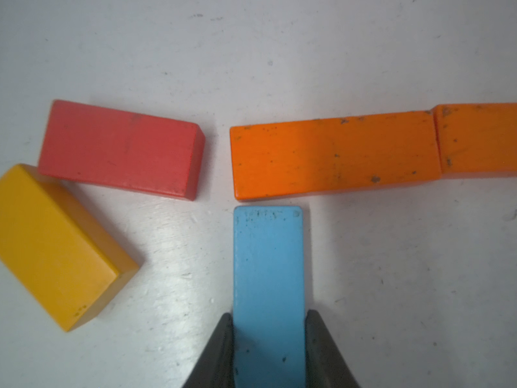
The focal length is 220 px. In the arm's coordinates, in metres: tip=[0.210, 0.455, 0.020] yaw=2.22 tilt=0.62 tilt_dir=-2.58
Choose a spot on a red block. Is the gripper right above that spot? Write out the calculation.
Red block: pixel (121, 149)
Spot straight below the gripper: (265, 326)
Error right in the image ≈ -0.062 m
Error up in the image ≈ 0.069 m
Image right, in the arm's axes = (cos(yaw), sin(yaw)) = (cos(2.22), sin(2.22)) = (-0.605, 0.797)
Image up, in the arm's axes = (-sin(yaw), cos(yaw)) = (-0.797, -0.605)
Move = error right × image right + error up × image up = -0.062 × (-0.605, 0.797) + 0.069 × (-0.797, -0.605) = (-0.017, -0.091) m
New position = tip + move = (0.210, 0.455) + (-0.017, -0.091) = (0.193, 0.364) m
Length of the move = √((-0.017)² + (-0.091)²) = 0.093 m
Lined up (within 0.02 m)? 0.093 ≥ 0.02, so no
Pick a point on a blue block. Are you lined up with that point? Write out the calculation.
Blue block: pixel (268, 262)
Spot straight below the gripper: (265, 326)
Error right in the image ≈ 0.000 m
Error up in the image ≈ 0.026 m
Image right, in the arm's axes = (cos(yaw), sin(yaw)) = (cos(2.22), sin(2.22)) = (-0.605, 0.797)
Image up, in the arm's axes = (-sin(yaw), cos(yaw)) = (-0.797, -0.605)
Move = error right × image right + error up × image up = 0.000 × (-0.605, 0.797) + 0.026 × (-0.797, -0.605) = (-0.021, -0.016) m
New position = tip + move = (0.210, 0.455) + (-0.021, -0.016) = (0.189, 0.439) m
Length of the move = √((-0.021)² + (-0.016)²) = 0.026 m
Lined up (within 0.02 m)? 0.026 ≥ 0.02, so no
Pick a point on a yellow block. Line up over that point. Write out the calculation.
Yellow block: pixel (45, 241)
Spot straight below the gripper: (265, 326)
Error right in the image ≈ -0.088 m
Error up in the image ≈ 0.033 m
Image right, in the arm's axes = (cos(yaw), sin(yaw)) = (cos(2.22), sin(2.22)) = (-0.605, 0.797)
Image up, in the arm's axes = (-sin(yaw), cos(yaw)) = (-0.797, -0.605)
Move = error right × image right + error up × image up = -0.088 × (-0.605, 0.797) + 0.033 × (-0.797, -0.605) = (0.027, -0.090) m
New position = tip + move = (0.210, 0.455) + (0.027, -0.090) = (0.237, 0.365) m
Length of the move = √(0.027² + (-0.090)²) = 0.094 m
Lined up before the move (within 0.02 m)? 0.094 ≥ 0.02, so no
